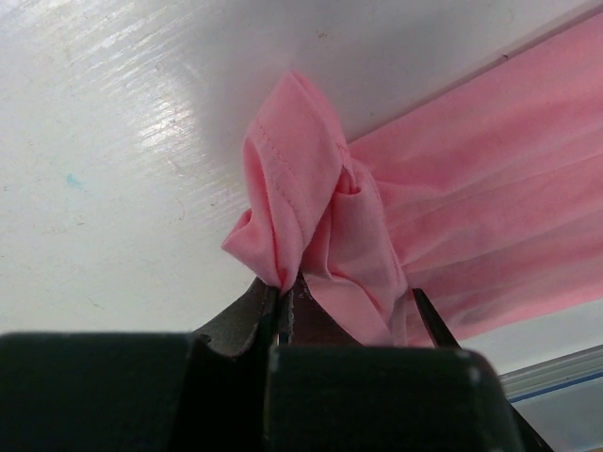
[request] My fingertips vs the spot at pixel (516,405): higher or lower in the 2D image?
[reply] higher
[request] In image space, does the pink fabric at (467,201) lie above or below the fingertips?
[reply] above
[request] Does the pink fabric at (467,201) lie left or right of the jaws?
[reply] right
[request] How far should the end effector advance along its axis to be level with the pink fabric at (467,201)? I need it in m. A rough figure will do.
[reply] 0.03
